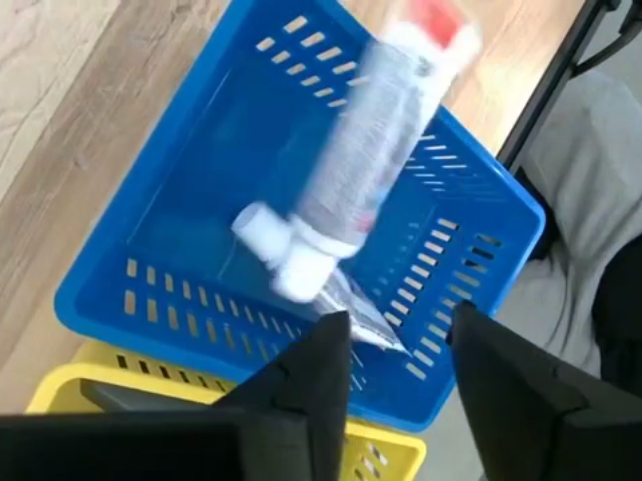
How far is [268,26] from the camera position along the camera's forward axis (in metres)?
0.14

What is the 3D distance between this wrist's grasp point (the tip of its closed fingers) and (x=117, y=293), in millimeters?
85

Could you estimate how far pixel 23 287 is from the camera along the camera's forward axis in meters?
0.16

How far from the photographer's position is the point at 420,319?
0.667 feet

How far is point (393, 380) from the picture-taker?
0.637 feet

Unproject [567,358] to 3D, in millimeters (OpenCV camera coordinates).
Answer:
(372, 179, 618)

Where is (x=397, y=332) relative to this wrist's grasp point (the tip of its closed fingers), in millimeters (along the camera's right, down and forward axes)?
(18, 24, 101)

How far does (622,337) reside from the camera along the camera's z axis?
1.932 ft

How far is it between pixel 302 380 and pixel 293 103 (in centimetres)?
13.9

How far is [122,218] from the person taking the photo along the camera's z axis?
0.12 meters

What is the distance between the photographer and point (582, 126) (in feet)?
1.97

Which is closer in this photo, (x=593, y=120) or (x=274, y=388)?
(x=274, y=388)

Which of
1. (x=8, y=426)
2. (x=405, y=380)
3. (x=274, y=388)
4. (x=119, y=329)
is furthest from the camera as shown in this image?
(x=405, y=380)

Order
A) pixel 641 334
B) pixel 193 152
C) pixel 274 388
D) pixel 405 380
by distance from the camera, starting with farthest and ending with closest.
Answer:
pixel 641 334, pixel 405 380, pixel 193 152, pixel 274 388

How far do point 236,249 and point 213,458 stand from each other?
15.5 cm

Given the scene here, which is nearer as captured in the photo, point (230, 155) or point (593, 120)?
point (230, 155)

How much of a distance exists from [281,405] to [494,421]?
0.136 ft

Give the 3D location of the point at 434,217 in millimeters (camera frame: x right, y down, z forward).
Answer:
(58, -12, 219)

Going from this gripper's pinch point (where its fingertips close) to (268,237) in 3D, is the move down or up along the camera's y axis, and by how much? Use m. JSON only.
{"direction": "up", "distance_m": 0.021}

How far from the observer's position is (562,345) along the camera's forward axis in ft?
2.03

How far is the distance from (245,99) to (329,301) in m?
0.09

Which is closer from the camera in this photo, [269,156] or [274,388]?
[274,388]

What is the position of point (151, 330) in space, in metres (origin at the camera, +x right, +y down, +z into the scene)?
(-0.049, 0.026, 0.129)

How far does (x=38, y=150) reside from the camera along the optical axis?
153 millimetres

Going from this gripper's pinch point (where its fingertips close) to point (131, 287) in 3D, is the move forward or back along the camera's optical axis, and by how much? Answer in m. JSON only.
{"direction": "forward", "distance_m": 0.036}

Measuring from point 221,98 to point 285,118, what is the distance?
0.03m

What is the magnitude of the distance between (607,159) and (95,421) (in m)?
0.71
